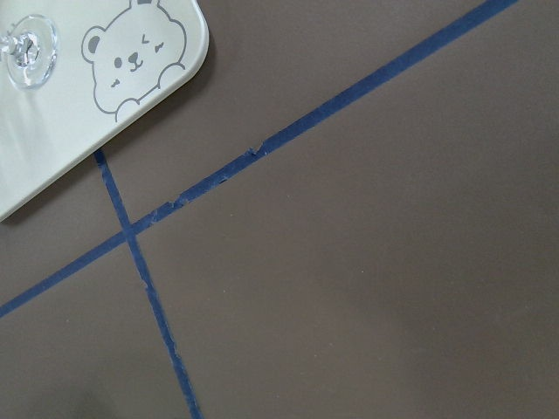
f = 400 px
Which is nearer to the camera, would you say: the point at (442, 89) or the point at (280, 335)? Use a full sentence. In the comparison between the point at (442, 89) and the point at (280, 335), the closer to the camera is the point at (442, 89).
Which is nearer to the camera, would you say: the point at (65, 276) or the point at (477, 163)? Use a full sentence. In the comparison between the point at (65, 276) and the point at (477, 163), the closer to the camera is the point at (477, 163).
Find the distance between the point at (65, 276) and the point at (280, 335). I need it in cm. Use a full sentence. Measured in 3D, the distance from the point at (65, 276) to the point at (280, 335) is 21.2cm.
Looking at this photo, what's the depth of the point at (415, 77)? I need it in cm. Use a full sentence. In this image, the depth of the point at (415, 77) is roughly 24.7cm.
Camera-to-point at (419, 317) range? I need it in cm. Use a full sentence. Measured from the camera, the point at (419, 317) is 24.4cm away.
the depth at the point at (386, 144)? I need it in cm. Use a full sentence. As far as I can tell, the point at (386, 144) is 25.3cm from the camera.
